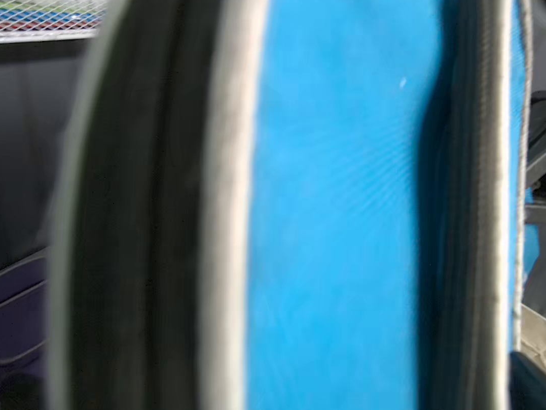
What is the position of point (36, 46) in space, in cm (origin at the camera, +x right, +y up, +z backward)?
(-27.3, 17.7, -44.1)

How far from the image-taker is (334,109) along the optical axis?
4.6 cm

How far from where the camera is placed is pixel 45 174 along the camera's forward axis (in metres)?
0.54

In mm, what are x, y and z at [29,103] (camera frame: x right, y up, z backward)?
(-297, 121, -474)

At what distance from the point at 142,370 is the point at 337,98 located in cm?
4.4

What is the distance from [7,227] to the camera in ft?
1.78

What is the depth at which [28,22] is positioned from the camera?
0.33 metres

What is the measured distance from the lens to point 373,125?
0.05 metres

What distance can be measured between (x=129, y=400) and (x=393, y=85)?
60mm

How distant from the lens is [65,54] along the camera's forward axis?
1.550ft

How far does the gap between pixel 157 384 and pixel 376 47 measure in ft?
0.18

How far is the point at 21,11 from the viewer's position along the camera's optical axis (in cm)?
32.5

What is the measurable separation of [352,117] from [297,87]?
0.034 feet

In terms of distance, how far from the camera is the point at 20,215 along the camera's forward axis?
551mm

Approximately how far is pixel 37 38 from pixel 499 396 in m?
0.40

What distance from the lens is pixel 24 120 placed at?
0.48 meters

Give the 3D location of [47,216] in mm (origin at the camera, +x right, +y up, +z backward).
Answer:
(-333, -13, -587)
